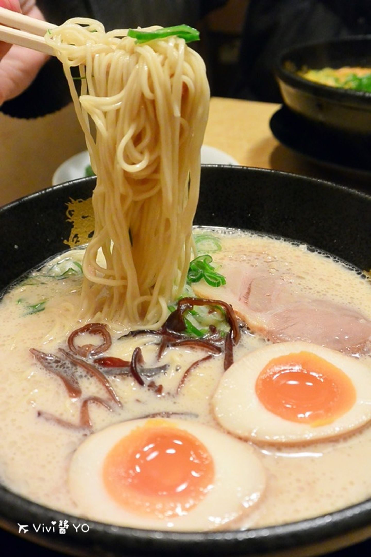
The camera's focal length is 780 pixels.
The real-world distance between the white plate @ (83, 160) and the bundle of noodles lifted @ (137, 163) is approximately 6 inches.
Along its longest axis, the bundle of noodles lifted @ (137, 163) measures 4 inches.
The span of the orange egg yolk @ (158, 471) from edge to edge is 1 inch.
The range from the camera to the orange egg yolk @ (158, 471) is 10 inches.
The physical length of the white plate @ (83, 160) comes to roughly 4 inches.
